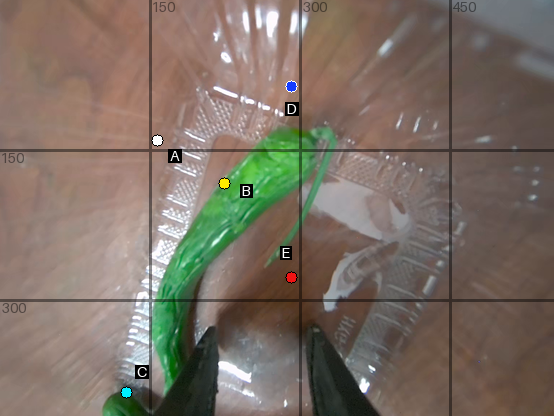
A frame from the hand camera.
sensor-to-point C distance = 10.1 cm.
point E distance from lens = 9.0 cm.
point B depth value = 7.9 cm.
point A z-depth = 8.0 cm.
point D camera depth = 7.6 cm.
